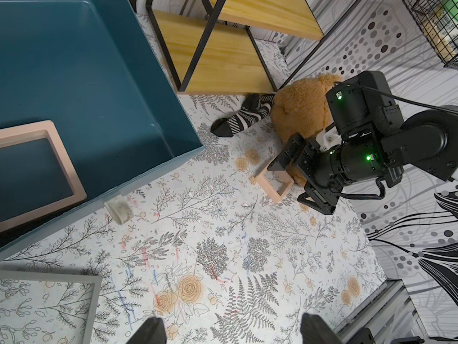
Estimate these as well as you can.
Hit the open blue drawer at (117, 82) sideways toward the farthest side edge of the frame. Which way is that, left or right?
right

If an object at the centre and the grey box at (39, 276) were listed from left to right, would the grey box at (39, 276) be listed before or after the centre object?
before

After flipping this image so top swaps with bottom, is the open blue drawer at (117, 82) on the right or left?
left

